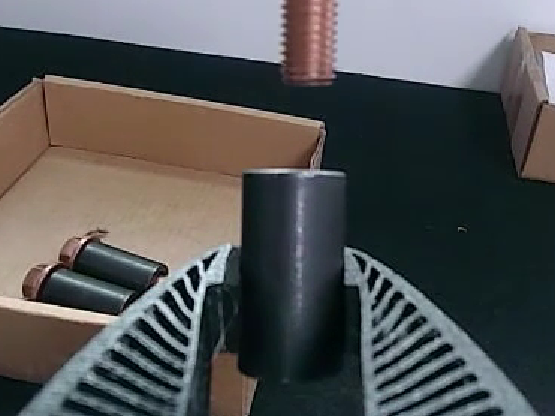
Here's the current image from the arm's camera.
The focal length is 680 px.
- What is the length of the sleeve at its widest or tallest, whichever is longer, in centimetres?
= 3.7
- Would you mind estimating how wide the sleeve is, in centimetres?
= 1.9
- Say the depth of the sleeve. Report lengths in centimetres.
= 12.0
